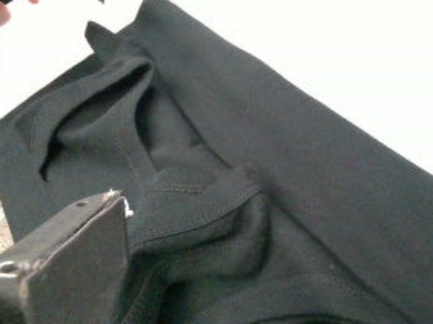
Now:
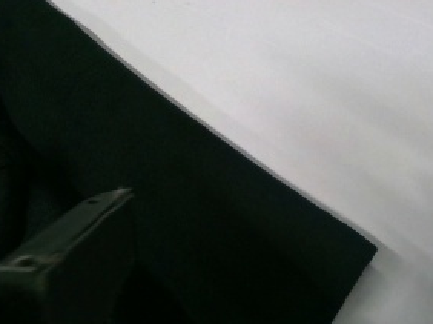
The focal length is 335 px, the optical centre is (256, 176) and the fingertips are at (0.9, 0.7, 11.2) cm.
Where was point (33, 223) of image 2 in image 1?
[280, 245]
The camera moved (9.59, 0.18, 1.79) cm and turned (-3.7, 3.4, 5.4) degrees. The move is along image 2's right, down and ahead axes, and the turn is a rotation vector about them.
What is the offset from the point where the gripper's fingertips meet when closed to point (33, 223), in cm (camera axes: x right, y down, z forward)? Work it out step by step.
In image 1: (280, 245)
Lens distortion: small
With the camera's turn undone = (280, 245) rotated by (3.7, -3.4, -5.4) degrees = (265, 221)
Parallax in x = 265 − 33 = 232 px
Pixels from centre = 265 − 256 = 9 px
Depth = (focal length × move right − pixels from centre × move ahead) / parallax = (335 × 9.59 − 9 × 1.79) / 232 = (3212.65 − 16.11) / 232 = 3196.54 / 232 = 13.8 cm
Right of the camera = (x − centre x) × depth / focal length = (33 − 256) × 13.8 / 335 = -9.2 cm
Down from the camera = (y − centre y) × depth / focal length = (223 − 176) × 13.8 / 335 = 1.9 cm
From the fingertips = (right, down, depth) − fingertips = (-9.2, 1.9, 13.8) − (0.9, 0.7, 11.2) = (-10.1, 1.2, 2.6) cm
Between the fingers? no
